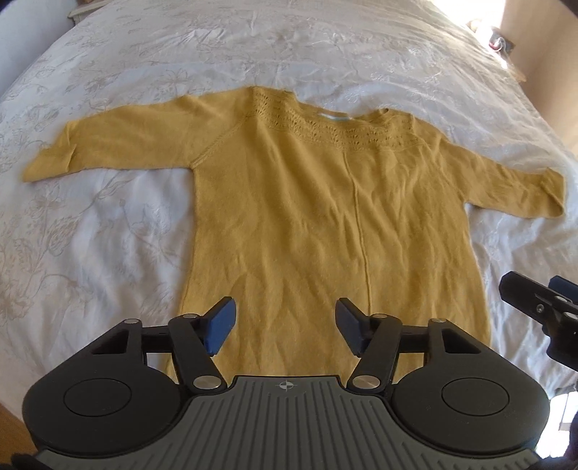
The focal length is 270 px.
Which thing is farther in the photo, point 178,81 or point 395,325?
point 178,81

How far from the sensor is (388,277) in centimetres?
29.6

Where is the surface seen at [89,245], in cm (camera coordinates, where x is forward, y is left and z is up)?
(26.1, 23.9, -0.5)

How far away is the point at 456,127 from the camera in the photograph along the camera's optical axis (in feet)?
1.424

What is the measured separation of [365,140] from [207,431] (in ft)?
1.335

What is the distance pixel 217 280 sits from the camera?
271 mm

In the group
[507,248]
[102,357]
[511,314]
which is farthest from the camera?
[507,248]

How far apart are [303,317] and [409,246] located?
0.538ft

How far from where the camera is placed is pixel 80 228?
266 mm

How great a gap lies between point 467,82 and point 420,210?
1.913 feet

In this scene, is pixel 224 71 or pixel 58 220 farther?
pixel 224 71

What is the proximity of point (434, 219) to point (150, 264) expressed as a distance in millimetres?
366

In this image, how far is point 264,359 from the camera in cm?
24.7

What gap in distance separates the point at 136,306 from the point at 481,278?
0.438 m

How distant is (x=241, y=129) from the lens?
13.73 inches

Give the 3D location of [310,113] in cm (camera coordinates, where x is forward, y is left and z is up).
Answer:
(38.2, -3.7, 19.7)

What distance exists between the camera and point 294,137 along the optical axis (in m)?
0.352

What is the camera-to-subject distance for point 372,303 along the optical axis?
0.281 m

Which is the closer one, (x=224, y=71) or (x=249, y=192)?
(x=249, y=192)

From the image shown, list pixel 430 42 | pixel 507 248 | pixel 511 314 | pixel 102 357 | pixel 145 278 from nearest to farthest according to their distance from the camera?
pixel 102 357 → pixel 145 278 → pixel 511 314 → pixel 507 248 → pixel 430 42

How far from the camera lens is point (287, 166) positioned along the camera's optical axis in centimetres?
33.5

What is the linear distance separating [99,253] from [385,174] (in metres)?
0.385

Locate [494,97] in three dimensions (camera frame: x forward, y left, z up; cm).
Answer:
(54.7, -64.0, 44.3)
